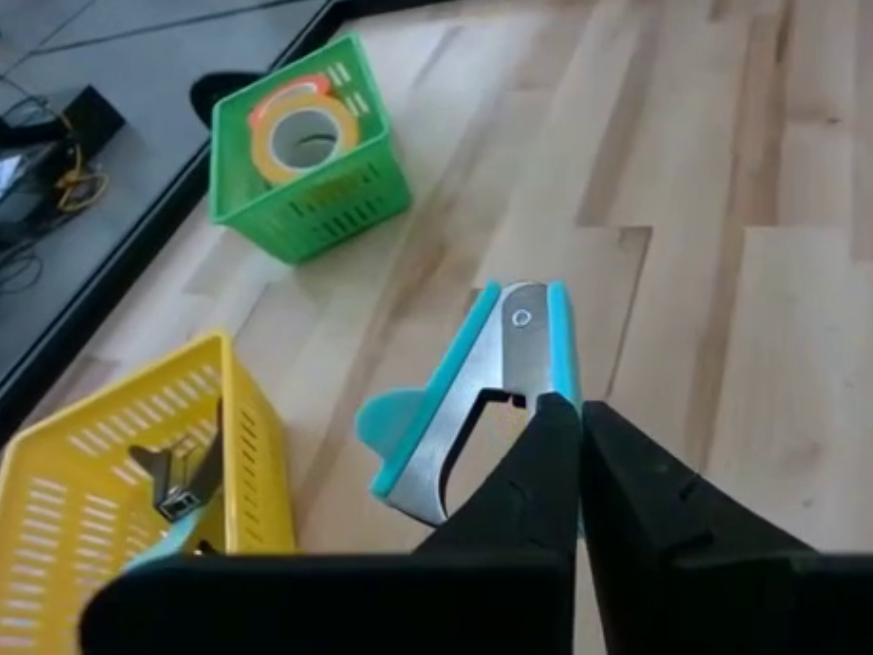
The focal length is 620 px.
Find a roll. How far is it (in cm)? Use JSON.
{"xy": [308, 130], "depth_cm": 39.4}
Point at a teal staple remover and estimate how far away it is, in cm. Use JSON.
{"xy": [509, 357], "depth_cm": 13.5}
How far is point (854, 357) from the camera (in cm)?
27.1
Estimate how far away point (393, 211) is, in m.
0.426
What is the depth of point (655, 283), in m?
0.326
